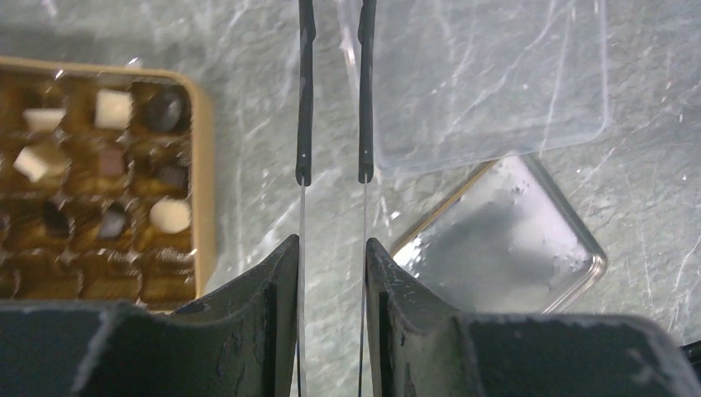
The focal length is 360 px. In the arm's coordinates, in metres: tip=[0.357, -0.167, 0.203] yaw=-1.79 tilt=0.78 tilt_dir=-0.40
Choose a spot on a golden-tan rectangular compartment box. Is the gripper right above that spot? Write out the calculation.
Golden-tan rectangular compartment box: pixel (145, 264)
Where the gripper would land: (306, 195)
Offset right in the picture ≈ -0.128 m
Offset up in the picture ≈ -0.049 m
Picture right, in the arm's axes = (cos(yaw), sin(yaw)) = (cos(-1.79), sin(-1.79)) = (-0.217, -0.976)
Picture up, in the arm's axes = (-sin(yaw), cos(yaw)) = (0.976, -0.217)
Move = offset right × picture right + offset up × picture up = -0.128 × (-0.217, -0.976) + (-0.049) × (0.976, -0.217) = (-0.020, 0.136) m
Target = tip + move = (0.357, -0.167) + (-0.020, 0.136) = (0.337, -0.031) m
Length of the move = √((-0.020)² + 0.136²) = 0.137 m
Lined up (within 0.02 m)? 0.137 ≥ 0.02, so no
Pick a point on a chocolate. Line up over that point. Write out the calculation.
Chocolate: pixel (57, 227)
Where the gripper would land: (306, 195)
Offset right in the picture ≈ -0.186 m
Offset up in the picture ≈ -0.018 m
Picture right, in the arm's axes = (cos(yaw), sin(yaw)) = (cos(-1.79), sin(-1.79)) = (-0.217, -0.976)
Picture up, in the arm's axes = (-sin(yaw), cos(yaw)) = (0.976, -0.217)
Move = offset right × picture right + offset up × picture up = -0.186 × (-0.217, -0.976) + (-0.018) × (0.976, -0.217) = (0.023, 0.185) m
Target = tip + move = (0.357, -0.167) + (0.023, 0.185) = (0.380, 0.018) m
Length of the move = √(0.023² + 0.185²) = 0.186 m
Lined up before the move (within 0.02 m)? 0.186 ≥ 0.02, so no
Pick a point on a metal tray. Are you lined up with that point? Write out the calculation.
Metal tray: pixel (503, 251)
Where the gripper would land: (306, 195)
Offset right in the picture ≈ 0.204 m
Offset up in the picture ≈ -0.060 m
Picture right, in the arm's axes = (cos(yaw), sin(yaw)) = (cos(-1.79), sin(-1.79)) = (-0.217, -0.976)
Picture up, in the arm's axes = (-sin(yaw), cos(yaw)) = (0.976, -0.217)
Move = offset right × picture right + offset up × picture up = 0.204 × (-0.217, -0.976) + (-0.060) × (0.976, -0.217) = (-0.103, -0.186) m
Target = tip + move = (0.357, -0.167) + (-0.103, -0.186) = (0.254, -0.353) m
Length of the move = √((-0.103)² + (-0.186)²) = 0.213 m
Lined up (within 0.02 m)? 0.213 ≥ 0.02, so no
